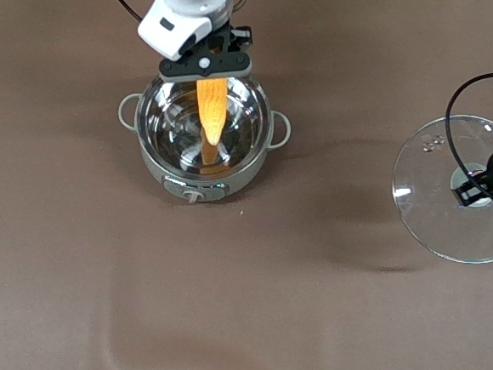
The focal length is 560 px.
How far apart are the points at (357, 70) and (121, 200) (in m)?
0.554
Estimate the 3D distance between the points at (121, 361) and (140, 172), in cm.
34.3
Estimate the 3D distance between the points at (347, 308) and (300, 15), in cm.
60.6
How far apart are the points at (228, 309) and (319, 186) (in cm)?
28.9
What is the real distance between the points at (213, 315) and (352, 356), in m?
0.250
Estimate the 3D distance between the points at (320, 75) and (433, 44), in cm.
25.3
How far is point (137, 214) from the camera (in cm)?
107.1
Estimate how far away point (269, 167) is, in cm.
108.8
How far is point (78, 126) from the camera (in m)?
1.140
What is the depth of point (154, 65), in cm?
118.1
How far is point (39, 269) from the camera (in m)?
1.042
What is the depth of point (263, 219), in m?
1.060
